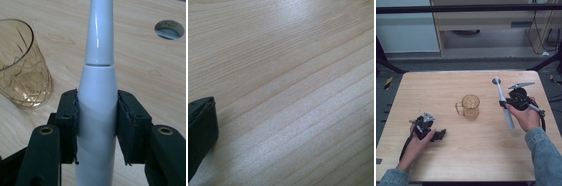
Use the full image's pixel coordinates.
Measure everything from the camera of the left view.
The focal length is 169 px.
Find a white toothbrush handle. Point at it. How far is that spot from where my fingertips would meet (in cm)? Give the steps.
Where the fingertips would meet: at (95, 102), depth: about 11.2 cm
White toothbrush handle: at (97, 112), depth: about 8.7 cm
Ahead = object depth - fingertip depth = 8.7 - 11.2 = -2.5 cm
Right of the fingertips: about -0.1 cm
Down from the fingertips: about 0.4 cm
Total distance = sqrt(ahead^2 + right^2 + down^2) = sqrt((-2.5)^2 + (-0.1)^2 + 0.4^2) = 2.5 cm
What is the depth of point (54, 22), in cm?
33.8
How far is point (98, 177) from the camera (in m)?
0.096
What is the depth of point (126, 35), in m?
0.302
